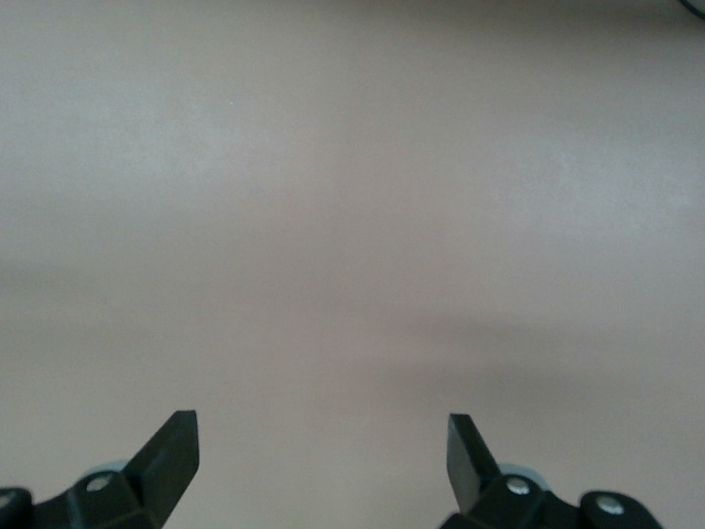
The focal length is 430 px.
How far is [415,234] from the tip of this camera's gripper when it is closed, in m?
0.428

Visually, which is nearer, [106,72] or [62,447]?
[106,72]

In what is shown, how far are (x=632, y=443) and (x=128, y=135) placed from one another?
82.0cm

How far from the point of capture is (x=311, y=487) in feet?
2.004

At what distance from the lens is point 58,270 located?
558mm

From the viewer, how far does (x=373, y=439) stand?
1.982 ft

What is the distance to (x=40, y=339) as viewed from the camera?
568 millimetres

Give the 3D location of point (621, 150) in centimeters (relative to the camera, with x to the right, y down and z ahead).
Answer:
(35.6, -15.5, 56.4)

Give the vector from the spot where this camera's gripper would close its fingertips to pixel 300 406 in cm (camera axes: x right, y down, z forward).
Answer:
(-6.6, 13.5, 43.0)

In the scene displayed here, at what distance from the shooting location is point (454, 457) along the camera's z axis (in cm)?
13.9

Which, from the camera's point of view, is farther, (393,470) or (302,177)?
(393,470)

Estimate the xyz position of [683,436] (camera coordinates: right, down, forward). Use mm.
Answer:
(482, 251, 620)

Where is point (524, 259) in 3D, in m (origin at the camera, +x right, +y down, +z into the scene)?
(0.231, -0.009, 0.579)

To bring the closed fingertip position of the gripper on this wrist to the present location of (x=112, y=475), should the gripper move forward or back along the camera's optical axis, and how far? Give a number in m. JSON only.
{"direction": "back", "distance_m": 0.056}

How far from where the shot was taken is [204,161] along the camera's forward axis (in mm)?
547

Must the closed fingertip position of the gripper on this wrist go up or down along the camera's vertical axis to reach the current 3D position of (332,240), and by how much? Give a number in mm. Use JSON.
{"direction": "up", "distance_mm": 93}

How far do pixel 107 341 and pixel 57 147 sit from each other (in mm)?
259

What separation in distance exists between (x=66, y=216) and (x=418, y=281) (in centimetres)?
46.9

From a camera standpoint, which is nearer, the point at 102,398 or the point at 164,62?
the point at 164,62

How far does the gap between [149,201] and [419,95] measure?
375 millimetres

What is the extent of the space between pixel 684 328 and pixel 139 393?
770 millimetres

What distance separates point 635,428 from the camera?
0.615 meters

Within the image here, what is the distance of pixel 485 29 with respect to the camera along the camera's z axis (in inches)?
21.18

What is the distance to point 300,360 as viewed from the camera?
585mm

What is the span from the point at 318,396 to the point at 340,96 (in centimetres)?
40.2
